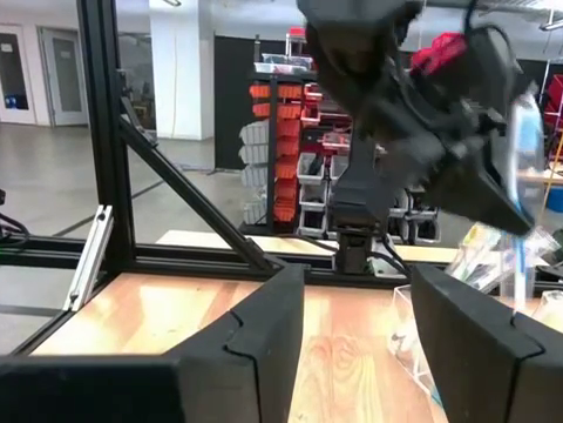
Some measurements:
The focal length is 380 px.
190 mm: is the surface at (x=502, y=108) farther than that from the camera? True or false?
true

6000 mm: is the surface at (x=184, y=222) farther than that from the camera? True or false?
false

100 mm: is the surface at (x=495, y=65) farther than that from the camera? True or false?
true

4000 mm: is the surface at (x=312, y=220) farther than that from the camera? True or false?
false

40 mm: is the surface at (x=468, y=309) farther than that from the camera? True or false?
true

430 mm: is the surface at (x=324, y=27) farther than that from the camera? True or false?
false

